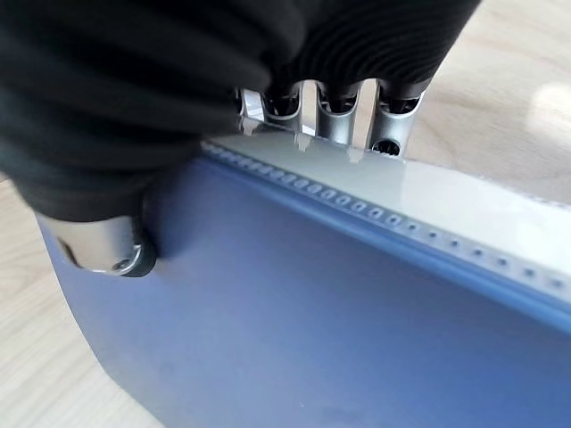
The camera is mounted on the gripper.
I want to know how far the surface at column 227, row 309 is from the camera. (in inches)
3.7
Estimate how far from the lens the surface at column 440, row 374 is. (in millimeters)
65
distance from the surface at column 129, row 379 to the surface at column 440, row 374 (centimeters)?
19.0
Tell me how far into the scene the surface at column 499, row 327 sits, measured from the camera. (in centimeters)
5.4
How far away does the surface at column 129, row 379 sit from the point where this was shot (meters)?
0.182
